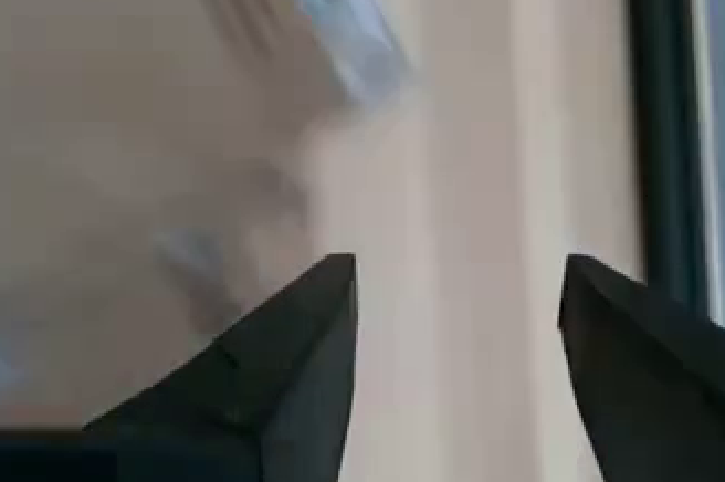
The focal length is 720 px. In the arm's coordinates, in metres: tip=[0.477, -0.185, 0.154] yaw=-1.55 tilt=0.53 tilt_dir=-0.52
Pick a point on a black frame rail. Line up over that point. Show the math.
Black frame rail: at (655, 34)
Going straight down, the gripper lands at: (296, 256)
Gap right in the picture ≈ 0.153 m
Gap up in the picture ≈ 0.094 m
Picture right, in the arm's axes = (cos(yaw), sin(yaw)) = (cos(-1.55), sin(-1.55)) = (0.021, -1.000)
Picture up, in the arm's axes = (-sin(yaw), cos(yaw)) = (1.000, 0.021)
Move = gap right * picture right + gap up * picture up = 0.153 * (0.021, -1.000) + 0.094 * (1.000, 0.021) = (0.097, -0.151) m
Target = tip + move = (0.477, -0.185) + (0.097, -0.151) = (0.574, -0.336) m
Distance to move = sqrt(0.097^2 + (-0.151)^2) = 0.179 m
Lined up before moving (within 0.02 m)? 0.179 >= 0.02, so no
